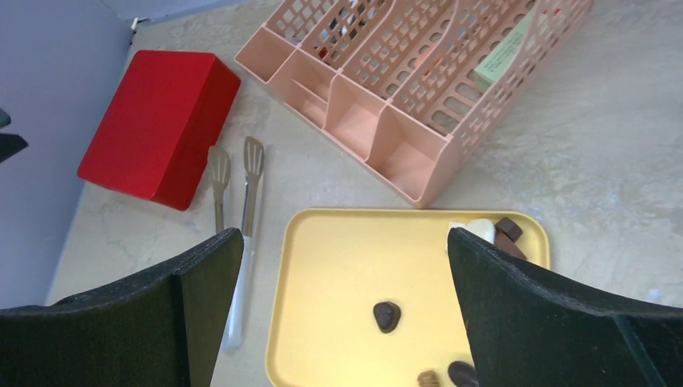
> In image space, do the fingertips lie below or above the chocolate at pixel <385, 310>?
above
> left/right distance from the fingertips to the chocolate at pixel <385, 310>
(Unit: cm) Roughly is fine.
4 centimeters to the right
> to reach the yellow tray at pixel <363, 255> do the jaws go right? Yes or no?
yes
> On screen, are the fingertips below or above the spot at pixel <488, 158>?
below
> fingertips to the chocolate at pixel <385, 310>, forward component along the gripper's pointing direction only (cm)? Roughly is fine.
6 centimeters
